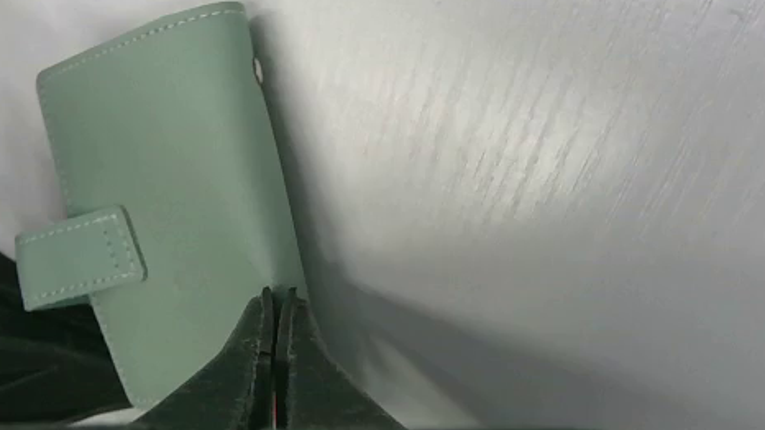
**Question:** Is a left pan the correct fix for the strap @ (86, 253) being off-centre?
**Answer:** yes

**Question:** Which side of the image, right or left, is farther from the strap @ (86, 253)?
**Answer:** right

